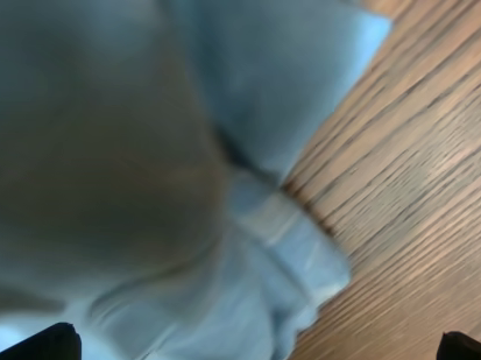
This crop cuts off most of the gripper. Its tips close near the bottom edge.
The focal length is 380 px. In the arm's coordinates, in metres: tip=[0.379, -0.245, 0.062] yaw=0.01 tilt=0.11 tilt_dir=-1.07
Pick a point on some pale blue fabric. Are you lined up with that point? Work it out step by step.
Pale blue fabric: at (77, 214)
Where the gripper would land: (251, 218)
Gap right in the image ≈ -0.063 m
Gap up in the image ≈ 0.005 m
Image right, in the arm's axes = (cos(yaw), sin(yaw)) = (cos(0.01), sin(0.01)) = (1.000, 0.010)
Image up, in the arm's axes = (-sin(yaw), cos(yaw)) = (-0.010, 1.000)
Move = gap right × image right + gap up × image up = -0.063 × (1.000, 0.010) + 0.005 × (-0.010, 1.000) = (-0.063, 0.004) m
Goal = tip + move = (0.379, -0.245) + (-0.063, 0.004) = (0.316, -0.241) m
Distance to move = √((-0.063)² + 0.004²) = 0.063 m
Lined up (within 0.02 m)? 0.063 ≥ 0.02, so no
